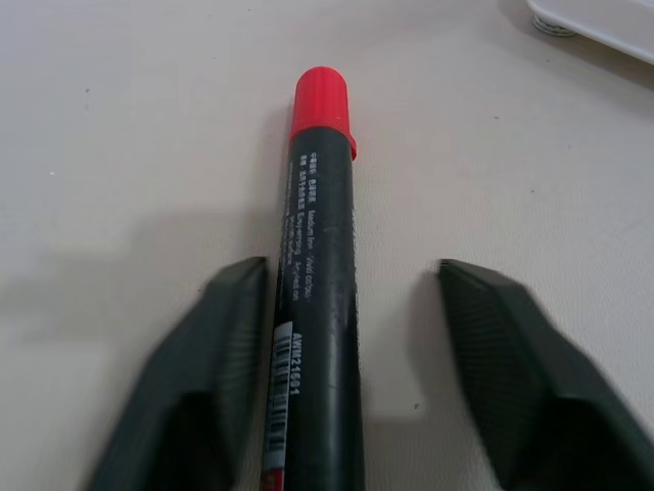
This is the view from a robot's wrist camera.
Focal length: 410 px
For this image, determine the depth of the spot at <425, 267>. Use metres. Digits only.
0.103

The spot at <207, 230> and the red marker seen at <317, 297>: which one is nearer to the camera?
red marker seen at <317, 297>

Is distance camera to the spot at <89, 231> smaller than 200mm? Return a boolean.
true

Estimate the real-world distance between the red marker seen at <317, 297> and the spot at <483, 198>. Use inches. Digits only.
2.4

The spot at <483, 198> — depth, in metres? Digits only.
0.114

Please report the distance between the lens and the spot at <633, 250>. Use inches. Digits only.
4.1

